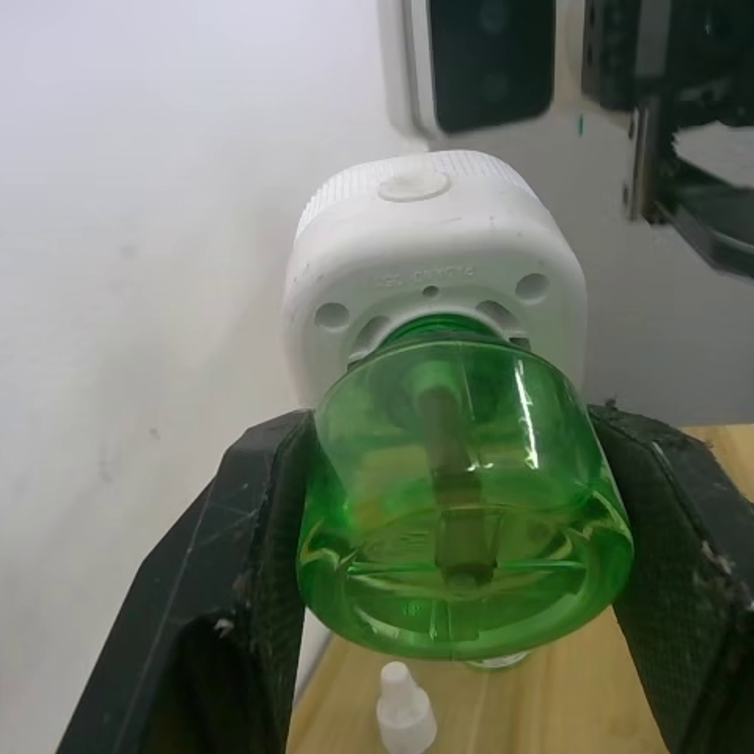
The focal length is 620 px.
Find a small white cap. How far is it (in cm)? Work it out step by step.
Pixel: (402, 709)
Edge pixels: (376, 707), (431, 707)
Span in the image = 431 − 376 = 55 px
True span ≈ 2.5 cm
Depth = focal length × true span / span in the image = 620 × 2.5 / 55 = 28.2 cm
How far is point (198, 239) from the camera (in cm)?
29.5
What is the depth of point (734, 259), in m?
0.142
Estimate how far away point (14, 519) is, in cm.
19.4
